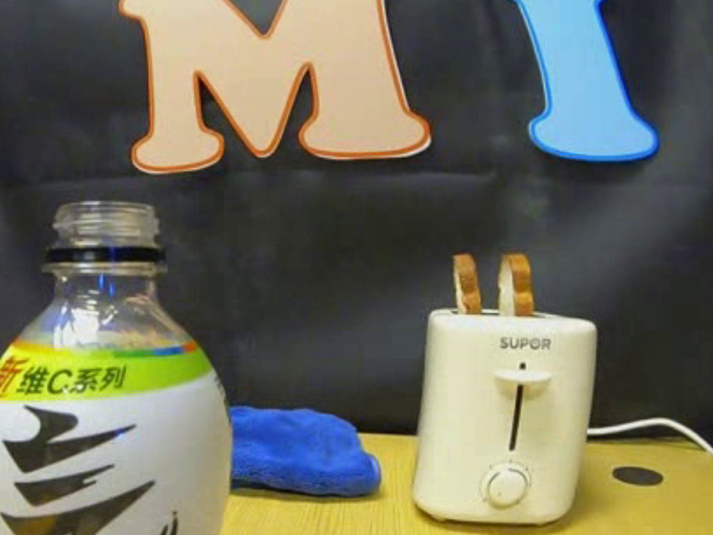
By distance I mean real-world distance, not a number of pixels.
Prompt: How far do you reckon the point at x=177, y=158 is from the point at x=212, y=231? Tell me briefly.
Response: Around 12.2 cm, point to point.

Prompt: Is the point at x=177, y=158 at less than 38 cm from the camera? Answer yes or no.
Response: no

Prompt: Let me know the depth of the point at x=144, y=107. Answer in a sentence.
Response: That's 71.1 cm.

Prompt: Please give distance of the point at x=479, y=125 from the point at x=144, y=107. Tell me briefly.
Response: About 44.4 cm.

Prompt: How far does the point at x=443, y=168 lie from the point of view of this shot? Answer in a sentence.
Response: The point at x=443, y=168 sits about 66.3 cm away.

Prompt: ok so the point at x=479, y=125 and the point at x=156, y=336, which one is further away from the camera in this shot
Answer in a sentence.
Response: The point at x=479, y=125 is more distant.

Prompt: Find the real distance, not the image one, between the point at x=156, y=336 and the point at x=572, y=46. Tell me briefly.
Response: Just about 69.5 cm.

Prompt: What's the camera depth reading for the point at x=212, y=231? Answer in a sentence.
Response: It's roughly 70.2 cm from the lens.

